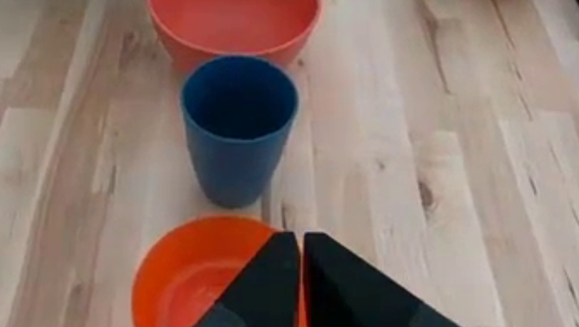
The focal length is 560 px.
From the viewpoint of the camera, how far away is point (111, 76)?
19.85 inches

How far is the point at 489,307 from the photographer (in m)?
0.42

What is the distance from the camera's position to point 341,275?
0.281 ft

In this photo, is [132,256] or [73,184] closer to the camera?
[132,256]

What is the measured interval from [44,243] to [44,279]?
2.9 cm

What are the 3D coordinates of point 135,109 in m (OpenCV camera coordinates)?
(-0.136, -0.047, 0.485)

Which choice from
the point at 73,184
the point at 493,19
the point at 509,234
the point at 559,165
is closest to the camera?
the point at 73,184

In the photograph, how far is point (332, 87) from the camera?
1.743 feet

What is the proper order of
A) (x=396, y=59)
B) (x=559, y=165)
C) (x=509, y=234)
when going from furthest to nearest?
(x=396, y=59) → (x=559, y=165) → (x=509, y=234)

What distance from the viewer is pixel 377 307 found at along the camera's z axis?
7.5cm

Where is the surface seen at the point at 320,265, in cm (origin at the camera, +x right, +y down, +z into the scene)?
(0.5, 1.6, 9.0)

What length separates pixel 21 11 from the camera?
0.54 m

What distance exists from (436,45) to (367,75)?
92 millimetres

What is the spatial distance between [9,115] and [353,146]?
0.30 meters

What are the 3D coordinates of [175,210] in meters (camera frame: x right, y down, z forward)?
(-0.089, 0.036, 0.432)

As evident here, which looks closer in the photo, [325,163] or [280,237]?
[280,237]

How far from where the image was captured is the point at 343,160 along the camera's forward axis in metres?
0.48

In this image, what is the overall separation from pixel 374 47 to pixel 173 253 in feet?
1.02

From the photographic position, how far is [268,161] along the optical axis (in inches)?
15.23

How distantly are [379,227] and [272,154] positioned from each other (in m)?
0.12

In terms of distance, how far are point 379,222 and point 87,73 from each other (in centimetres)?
29.1

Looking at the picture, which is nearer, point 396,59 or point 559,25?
point 396,59

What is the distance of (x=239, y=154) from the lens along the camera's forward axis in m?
0.36
